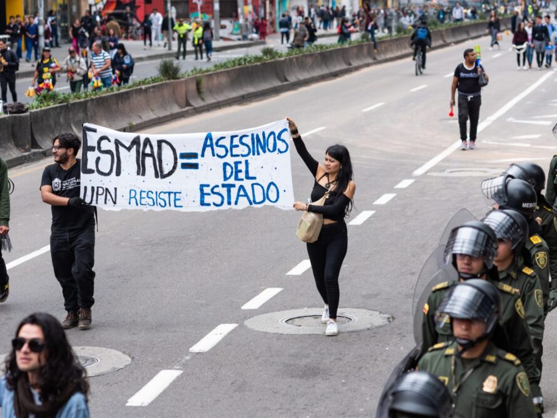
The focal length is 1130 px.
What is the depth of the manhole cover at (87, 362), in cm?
899.2
